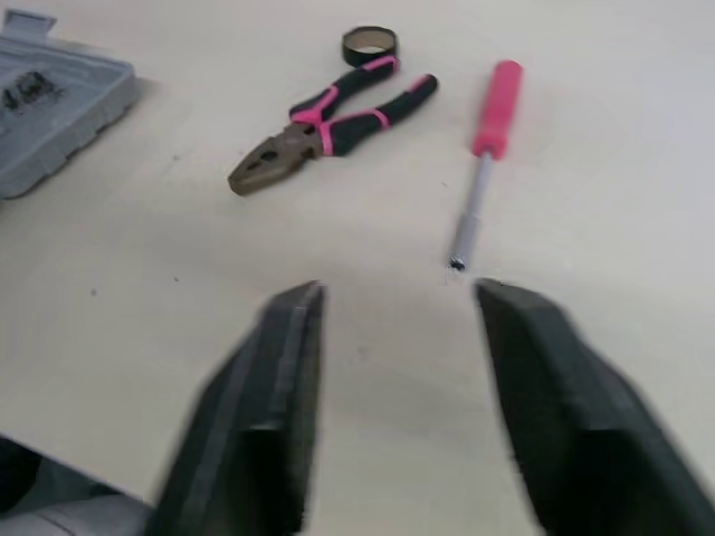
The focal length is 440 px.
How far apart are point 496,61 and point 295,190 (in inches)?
8.45

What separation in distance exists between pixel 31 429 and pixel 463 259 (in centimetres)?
19.3

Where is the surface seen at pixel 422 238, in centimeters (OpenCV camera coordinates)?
(3.4, -1.5, 22.8)

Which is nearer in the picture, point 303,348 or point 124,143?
point 303,348

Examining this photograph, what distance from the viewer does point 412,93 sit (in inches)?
11.39

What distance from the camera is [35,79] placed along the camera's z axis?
0.295 meters

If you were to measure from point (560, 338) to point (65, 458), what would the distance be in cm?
17.3

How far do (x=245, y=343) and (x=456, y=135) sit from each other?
0.251m

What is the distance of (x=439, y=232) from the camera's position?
230 millimetres

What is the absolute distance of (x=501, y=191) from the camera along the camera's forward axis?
25.1cm

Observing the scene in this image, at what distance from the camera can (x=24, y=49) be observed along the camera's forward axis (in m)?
0.320

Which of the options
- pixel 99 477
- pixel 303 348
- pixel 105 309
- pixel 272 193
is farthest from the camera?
pixel 272 193

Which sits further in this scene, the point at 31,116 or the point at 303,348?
the point at 31,116

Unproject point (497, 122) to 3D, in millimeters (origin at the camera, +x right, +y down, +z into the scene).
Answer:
(85, -88, 264)

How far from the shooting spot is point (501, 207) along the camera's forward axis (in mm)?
243

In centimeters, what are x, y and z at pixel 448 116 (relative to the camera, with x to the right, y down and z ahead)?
(6.3, -10.3, 30.0)

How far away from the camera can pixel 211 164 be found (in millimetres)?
265

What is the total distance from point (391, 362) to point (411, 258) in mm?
66

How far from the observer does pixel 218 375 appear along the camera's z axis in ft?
0.222

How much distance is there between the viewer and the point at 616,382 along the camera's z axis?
64mm

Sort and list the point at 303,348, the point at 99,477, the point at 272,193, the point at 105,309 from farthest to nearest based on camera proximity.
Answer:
the point at 272,193 → the point at 105,309 → the point at 99,477 → the point at 303,348

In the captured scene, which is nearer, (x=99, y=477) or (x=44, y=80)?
(x=99, y=477)

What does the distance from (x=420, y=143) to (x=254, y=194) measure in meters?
0.111
